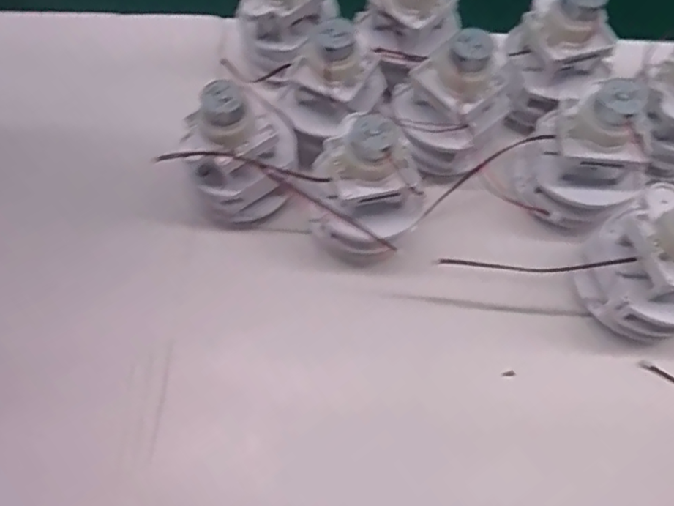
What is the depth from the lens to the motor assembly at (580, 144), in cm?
31.4
